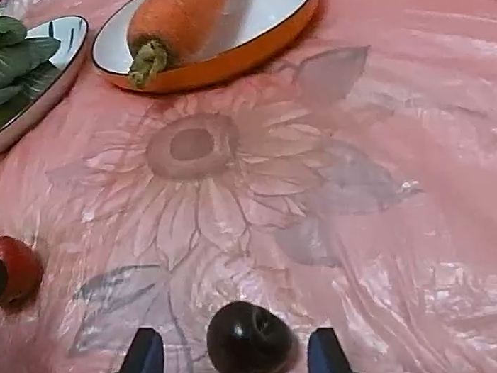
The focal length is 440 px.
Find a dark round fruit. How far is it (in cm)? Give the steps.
Pixel: (249, 340)
Endpoints: (207, 330), (290, 360)
Size in the image = √((290 - 207)² + (360 - 330)²) = 88 px
Real size ≈ 2.9 cm
Distance from the camera = focal length × real size / size in the image = 440 × 2.9 / 88 = 14.5 cm
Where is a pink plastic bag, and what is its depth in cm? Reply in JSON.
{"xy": [466, 174], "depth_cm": 15.9}
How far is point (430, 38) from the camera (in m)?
0.212
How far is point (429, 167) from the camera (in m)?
0.167
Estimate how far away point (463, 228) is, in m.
0.147
